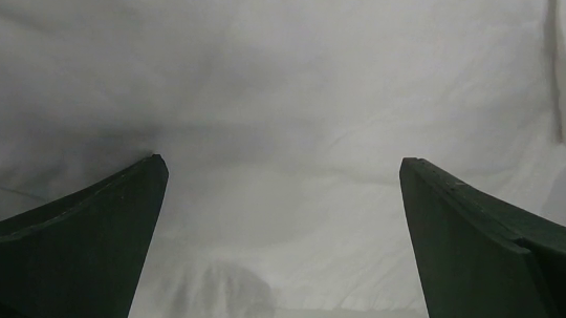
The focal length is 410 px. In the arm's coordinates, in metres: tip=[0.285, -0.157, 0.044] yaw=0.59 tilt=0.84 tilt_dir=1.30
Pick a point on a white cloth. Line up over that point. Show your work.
White cloth: pixel (285, 27)
Spot straight below the gripper: (239, 142)
Error right in the picture ≈ 0.025 m
Error up in the picture ≈ 0.045 m
Picture right, in the arm's axes = (cos(yaw), sin(yaw)) = (cos(0.59), sin(0.59)) = (0.831, 0.556)
Picture up, in the arm's axes = (-sin(yaw), cos(yaw)) = (-0.556, 0.831)
Move = error right × picture right + error up × picture up = 0.025 × (0.831, 0.556) + 0.045 × (-0.556, 0.831) = (-0.004, 0.051) m
Target = tip + move = (0.285, -0.157) + (-0.004, 0.051) = (0.281, -0.106) m
Length of the move = √((-0.004)² + 0.051²) = 0.051 m
Already lined up (within 0.02 m)? 0.051 ≥ 0.02, so no
